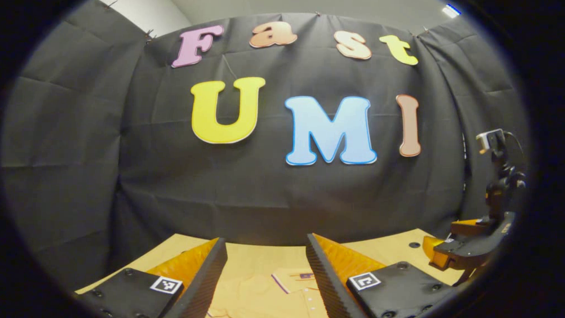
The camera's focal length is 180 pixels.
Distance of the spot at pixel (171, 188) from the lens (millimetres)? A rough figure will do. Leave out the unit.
699
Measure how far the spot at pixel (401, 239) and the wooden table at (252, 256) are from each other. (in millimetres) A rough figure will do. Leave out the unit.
647
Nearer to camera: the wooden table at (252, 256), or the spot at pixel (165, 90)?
wooden table at (252, 256)
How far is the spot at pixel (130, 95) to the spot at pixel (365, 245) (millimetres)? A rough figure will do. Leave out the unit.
1525
